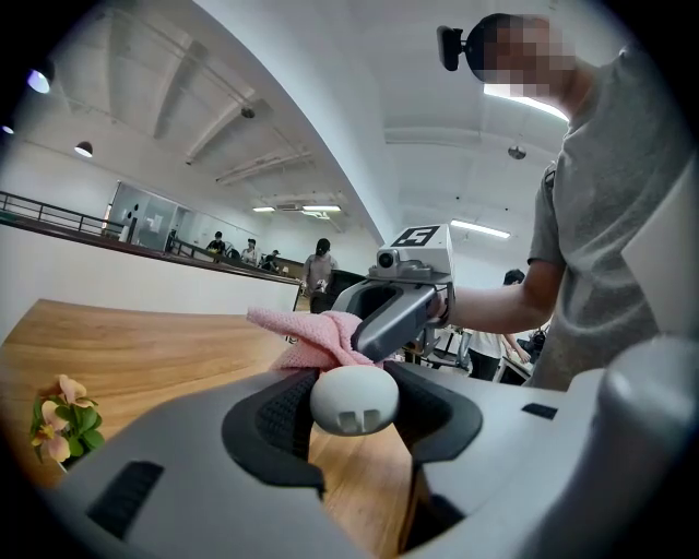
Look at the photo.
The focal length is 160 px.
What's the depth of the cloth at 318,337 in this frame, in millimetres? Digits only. 93
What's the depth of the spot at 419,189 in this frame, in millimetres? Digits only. 3065
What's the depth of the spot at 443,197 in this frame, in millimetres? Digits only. 2998
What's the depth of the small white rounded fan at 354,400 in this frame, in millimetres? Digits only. 66
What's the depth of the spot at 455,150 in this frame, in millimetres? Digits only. 1844
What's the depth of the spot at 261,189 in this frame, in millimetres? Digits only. 4639
